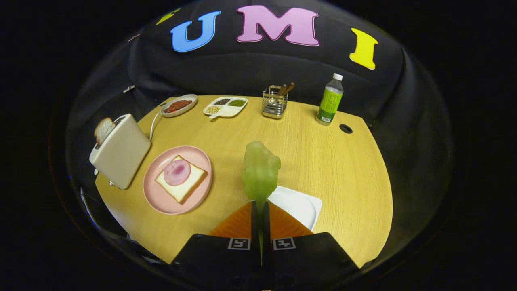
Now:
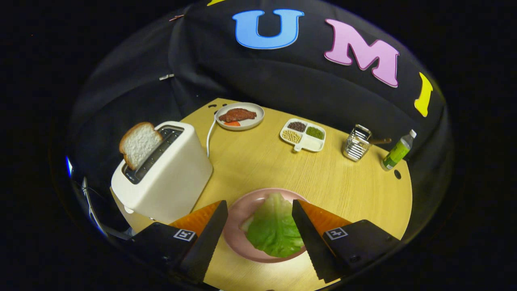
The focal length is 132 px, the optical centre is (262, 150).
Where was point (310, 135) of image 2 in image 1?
[231, 105]
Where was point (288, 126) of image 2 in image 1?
[214, 103]
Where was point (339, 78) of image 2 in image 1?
[254, 52]
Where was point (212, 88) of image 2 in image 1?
[166, 90]
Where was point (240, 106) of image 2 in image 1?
[181, 99]
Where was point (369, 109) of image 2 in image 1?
[295, 71]
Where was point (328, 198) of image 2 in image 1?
[235, 152]
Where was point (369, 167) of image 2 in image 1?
[297, 122]
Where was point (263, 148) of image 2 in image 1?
[188, 123]
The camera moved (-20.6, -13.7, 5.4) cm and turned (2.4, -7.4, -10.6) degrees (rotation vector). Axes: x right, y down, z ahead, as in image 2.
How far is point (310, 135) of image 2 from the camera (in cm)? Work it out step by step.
Match in image 1: (231, 105)
Lens distortion: too large to triangulate
Estimated depth ≈ 47.7 cm
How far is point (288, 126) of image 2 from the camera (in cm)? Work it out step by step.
Match in image 1: (214, 103)
Lens distortion: too large to triangulate
Estimated depth ≈ 51.7 cm
